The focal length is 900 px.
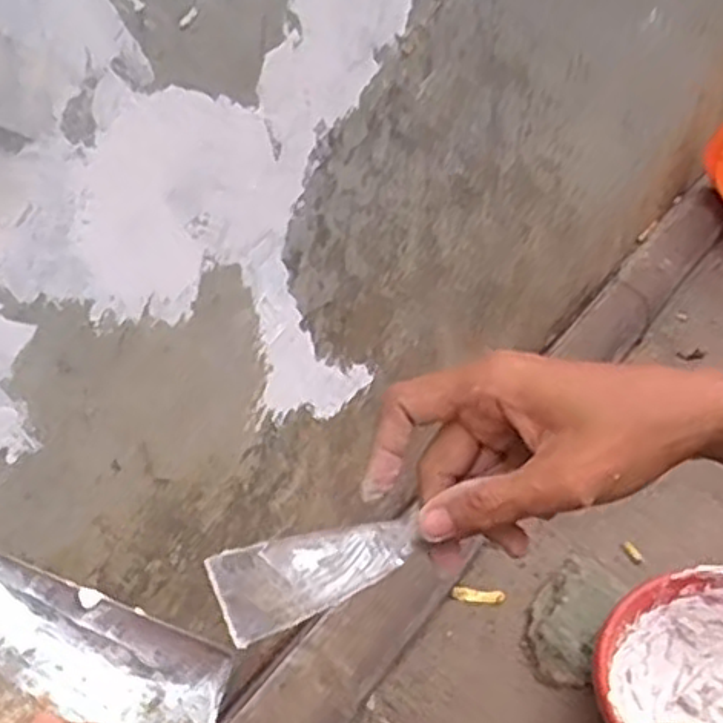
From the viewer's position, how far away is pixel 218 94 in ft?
1.61

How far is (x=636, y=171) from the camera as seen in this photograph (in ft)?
4.25

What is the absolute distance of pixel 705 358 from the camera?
1.30 meters

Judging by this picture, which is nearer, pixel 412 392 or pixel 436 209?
pixel 412 392

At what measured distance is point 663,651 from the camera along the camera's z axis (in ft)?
2.83

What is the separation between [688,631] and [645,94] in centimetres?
65.3

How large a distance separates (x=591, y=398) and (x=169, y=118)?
0.862ft

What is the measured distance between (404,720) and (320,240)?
456 millimetres

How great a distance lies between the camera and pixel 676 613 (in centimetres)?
85.5

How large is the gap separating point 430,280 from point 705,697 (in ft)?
1.50

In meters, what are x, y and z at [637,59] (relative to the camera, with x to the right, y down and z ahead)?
(0.316, -0.346, 1.081)

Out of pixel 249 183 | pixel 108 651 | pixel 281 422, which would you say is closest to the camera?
pixel 108 651

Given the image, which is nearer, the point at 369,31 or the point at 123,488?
the point at 123,488

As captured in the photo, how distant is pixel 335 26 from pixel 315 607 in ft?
1.24

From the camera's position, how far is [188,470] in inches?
23.23

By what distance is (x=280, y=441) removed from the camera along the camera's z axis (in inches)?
26.71

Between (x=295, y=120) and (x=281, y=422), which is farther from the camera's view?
(x=281, y=422)

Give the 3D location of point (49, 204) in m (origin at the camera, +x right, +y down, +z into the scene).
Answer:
(-0.147, -0.073, 0.420)

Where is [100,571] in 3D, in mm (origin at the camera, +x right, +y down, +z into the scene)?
(-164, 132, 547)

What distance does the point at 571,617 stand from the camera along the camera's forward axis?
86.7cm

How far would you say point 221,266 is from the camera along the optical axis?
0.55 m

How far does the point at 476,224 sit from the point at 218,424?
1.196 feet

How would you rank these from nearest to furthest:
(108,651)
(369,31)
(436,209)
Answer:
1. (108,651)
2. (369,31)
3. (436,209)
